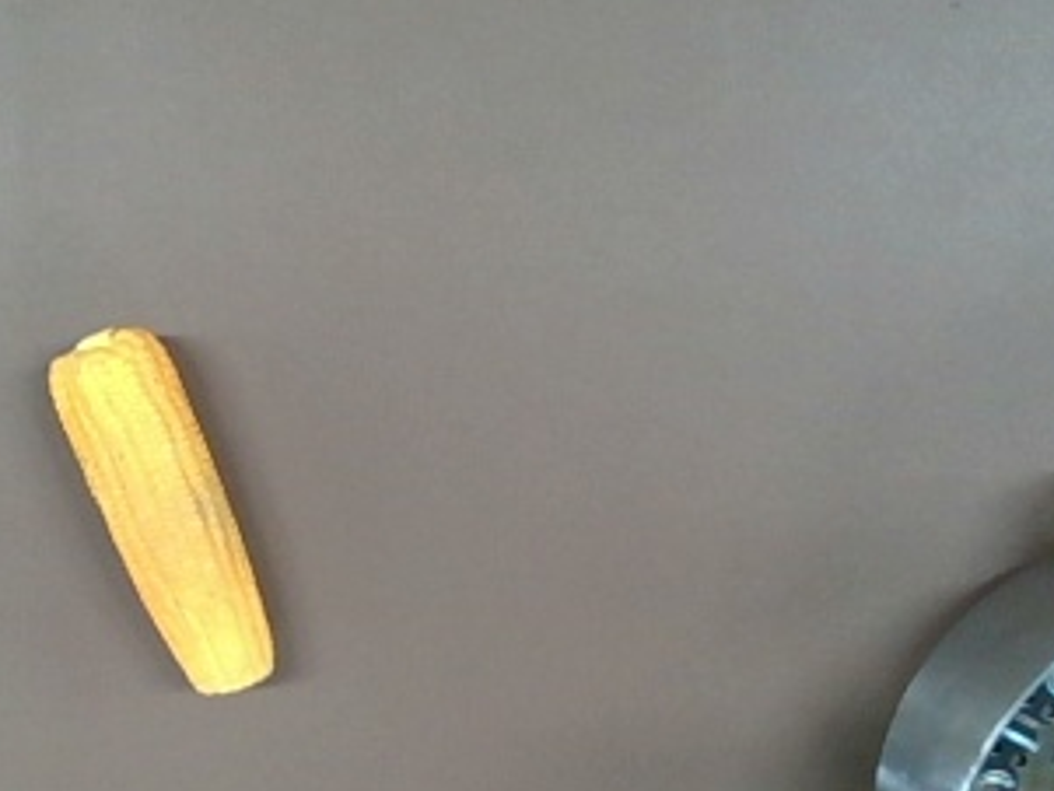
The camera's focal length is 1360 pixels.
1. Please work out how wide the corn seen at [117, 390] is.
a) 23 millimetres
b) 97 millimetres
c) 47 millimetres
c)
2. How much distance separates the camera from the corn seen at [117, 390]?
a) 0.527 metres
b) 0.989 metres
a)
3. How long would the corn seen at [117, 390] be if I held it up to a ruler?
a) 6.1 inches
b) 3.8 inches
a)
